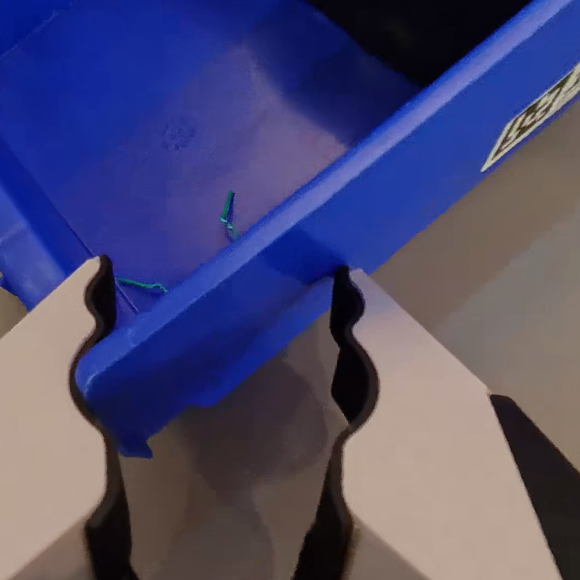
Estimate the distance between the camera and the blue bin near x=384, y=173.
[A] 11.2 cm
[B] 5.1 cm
[A] 11.2 cm
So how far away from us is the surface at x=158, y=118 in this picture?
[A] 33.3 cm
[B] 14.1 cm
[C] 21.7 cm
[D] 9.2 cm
[C] 21.7 cm
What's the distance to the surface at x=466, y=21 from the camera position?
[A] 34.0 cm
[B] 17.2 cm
[B] 17.2 cm
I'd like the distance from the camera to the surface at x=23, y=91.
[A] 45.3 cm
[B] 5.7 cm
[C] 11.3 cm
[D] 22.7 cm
[D] 22.7 cm
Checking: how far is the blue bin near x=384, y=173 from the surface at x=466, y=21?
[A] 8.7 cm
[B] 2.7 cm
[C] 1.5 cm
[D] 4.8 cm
[A] 8.7 cm
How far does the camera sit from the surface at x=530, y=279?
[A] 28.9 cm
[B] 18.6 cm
[B] 18.6 cm
